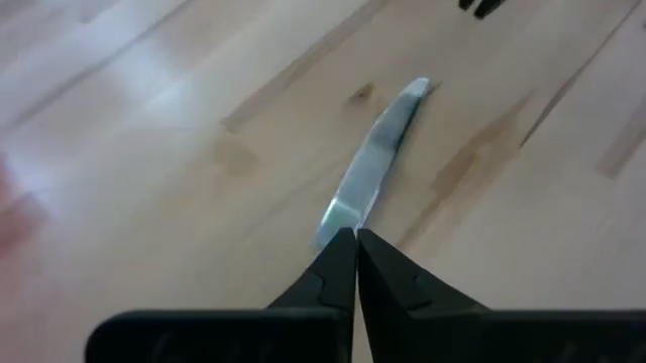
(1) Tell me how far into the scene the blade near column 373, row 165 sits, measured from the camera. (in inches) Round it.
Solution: It's roughly 7 in from the lens.
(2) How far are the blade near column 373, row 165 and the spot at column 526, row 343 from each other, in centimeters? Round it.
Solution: Looks like 14 cm.
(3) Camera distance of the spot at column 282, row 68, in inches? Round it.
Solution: 8 in from the camera.
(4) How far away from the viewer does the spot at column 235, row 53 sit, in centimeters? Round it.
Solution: Somewhere near 20 cm.
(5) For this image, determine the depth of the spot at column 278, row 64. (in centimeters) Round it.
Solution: About 20 cm.
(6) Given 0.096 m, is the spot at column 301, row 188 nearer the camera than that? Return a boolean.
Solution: False
